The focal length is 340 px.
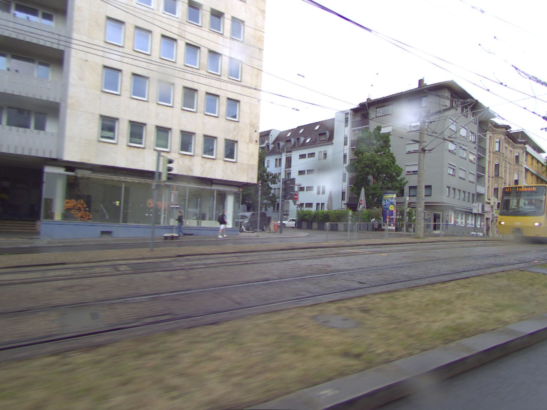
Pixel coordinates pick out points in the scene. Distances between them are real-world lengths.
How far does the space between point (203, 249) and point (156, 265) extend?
293 centimetres

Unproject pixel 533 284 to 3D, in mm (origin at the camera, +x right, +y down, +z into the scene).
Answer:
(4934, 1462, 6572)

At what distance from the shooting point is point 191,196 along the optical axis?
1313 inches

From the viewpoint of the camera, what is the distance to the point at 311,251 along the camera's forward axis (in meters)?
11.6

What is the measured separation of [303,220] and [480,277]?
3552 centimetres

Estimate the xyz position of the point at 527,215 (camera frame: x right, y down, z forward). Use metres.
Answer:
(15.16, 0.63, 20.69)

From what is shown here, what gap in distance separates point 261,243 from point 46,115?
48.8 feet

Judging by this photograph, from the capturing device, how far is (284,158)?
60.1 m

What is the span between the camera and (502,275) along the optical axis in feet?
23.7

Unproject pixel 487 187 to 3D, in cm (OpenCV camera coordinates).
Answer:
(3327, -268, 5360)

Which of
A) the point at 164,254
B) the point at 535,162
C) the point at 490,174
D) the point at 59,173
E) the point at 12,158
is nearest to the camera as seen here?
the point at 164,254

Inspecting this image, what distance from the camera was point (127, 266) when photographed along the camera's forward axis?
26.8 ft

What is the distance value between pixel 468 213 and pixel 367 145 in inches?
746

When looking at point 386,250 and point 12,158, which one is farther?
point 12,158

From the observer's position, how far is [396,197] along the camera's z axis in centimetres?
4464

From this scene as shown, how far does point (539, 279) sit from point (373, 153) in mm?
33325

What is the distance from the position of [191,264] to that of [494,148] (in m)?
61.4

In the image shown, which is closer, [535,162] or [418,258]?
[418,258]

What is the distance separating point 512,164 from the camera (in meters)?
62.4

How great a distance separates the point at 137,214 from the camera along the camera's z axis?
85.5 ft

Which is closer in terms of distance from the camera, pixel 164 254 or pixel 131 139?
pixel 164 254

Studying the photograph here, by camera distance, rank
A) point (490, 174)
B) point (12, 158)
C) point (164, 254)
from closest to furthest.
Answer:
point (164, 254)
point (12, 158)
point (490, 174)

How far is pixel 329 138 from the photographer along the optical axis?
173 ft
